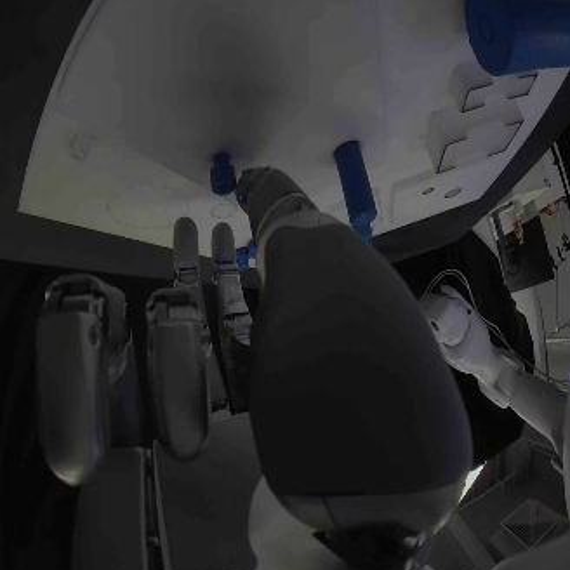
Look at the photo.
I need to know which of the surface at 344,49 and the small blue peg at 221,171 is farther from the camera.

The small blue peg at 221,171

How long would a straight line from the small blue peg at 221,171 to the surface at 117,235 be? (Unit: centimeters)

Roughly 14.0 cm

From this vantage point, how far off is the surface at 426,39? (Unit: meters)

Roughly 0.071 m

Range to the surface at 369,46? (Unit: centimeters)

Roughly 6.5 cm

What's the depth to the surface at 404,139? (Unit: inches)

Roughly 5.6 in

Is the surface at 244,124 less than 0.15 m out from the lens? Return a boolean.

True

